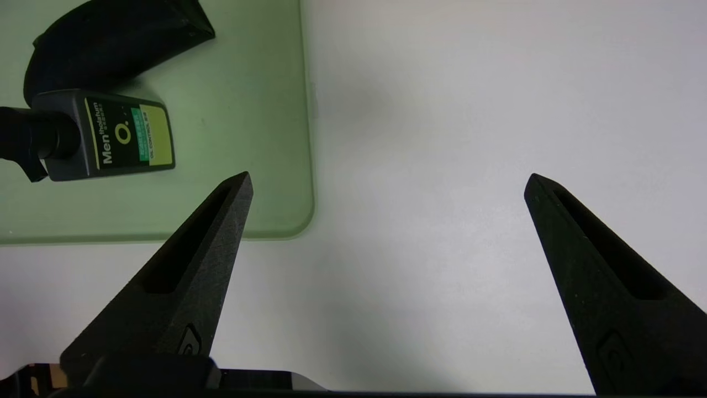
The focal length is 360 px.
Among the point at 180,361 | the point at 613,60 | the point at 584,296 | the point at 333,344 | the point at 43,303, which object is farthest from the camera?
the point at 43,303

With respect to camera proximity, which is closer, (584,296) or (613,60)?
(584,296)

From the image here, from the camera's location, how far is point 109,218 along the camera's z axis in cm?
36.6

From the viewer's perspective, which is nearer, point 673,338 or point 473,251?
point 673,338

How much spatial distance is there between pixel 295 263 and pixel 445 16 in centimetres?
26.1

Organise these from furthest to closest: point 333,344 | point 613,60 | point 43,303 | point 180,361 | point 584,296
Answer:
point 43,303 → point 333,344 → point 613,60 → point 584,296 → point 180,361

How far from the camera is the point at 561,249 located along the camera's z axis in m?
0.092

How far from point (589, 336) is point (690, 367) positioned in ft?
0.070

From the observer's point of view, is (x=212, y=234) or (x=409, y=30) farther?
(x=409, y=30)

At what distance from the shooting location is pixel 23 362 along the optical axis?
409 millimetres

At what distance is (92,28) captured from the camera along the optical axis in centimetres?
30.0

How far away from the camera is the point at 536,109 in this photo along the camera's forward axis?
30.5 cm

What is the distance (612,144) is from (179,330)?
1.146ft

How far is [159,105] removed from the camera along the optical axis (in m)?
0.330

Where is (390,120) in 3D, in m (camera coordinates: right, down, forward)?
(0.031, -0.072, 0.320)

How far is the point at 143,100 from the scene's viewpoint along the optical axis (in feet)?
1.012

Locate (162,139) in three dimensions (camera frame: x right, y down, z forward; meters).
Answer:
(-0.178, -0.057, 0.327)

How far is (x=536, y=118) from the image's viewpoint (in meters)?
0.306

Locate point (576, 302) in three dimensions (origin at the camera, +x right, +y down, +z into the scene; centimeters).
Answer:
(5.2, 2.4, 8.5)

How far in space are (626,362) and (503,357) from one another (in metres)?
0.309

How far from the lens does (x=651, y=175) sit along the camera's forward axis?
30.1 cm

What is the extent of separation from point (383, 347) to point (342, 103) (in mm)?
237

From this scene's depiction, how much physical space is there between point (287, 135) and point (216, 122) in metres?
0.070
